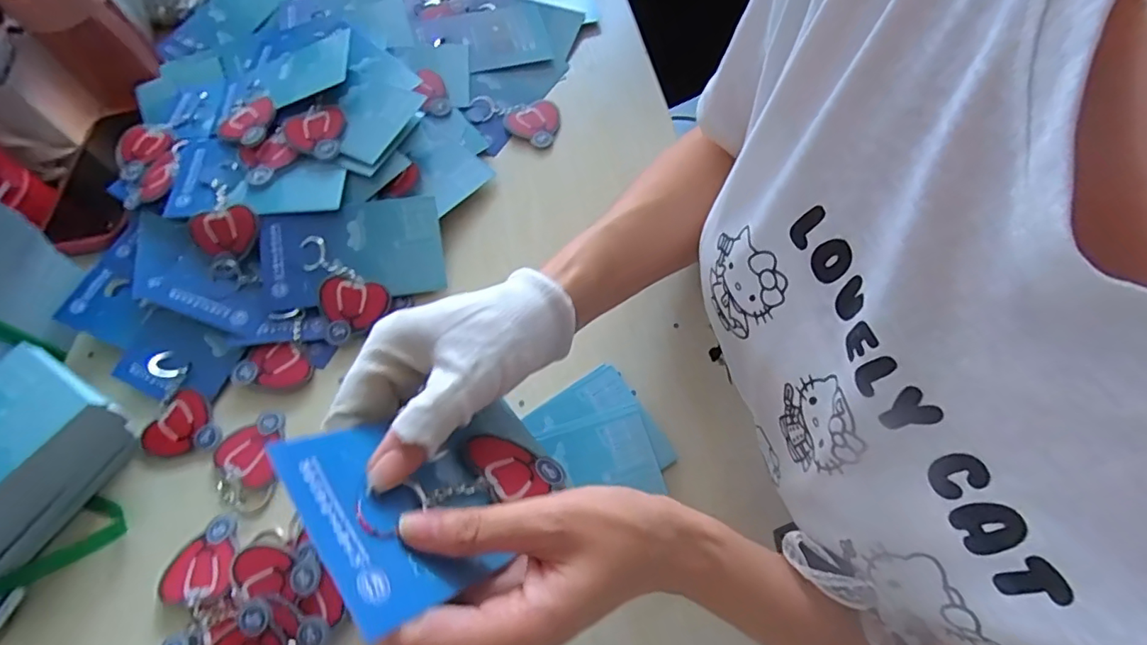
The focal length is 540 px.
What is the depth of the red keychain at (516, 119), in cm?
51.8
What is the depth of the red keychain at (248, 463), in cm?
38.2
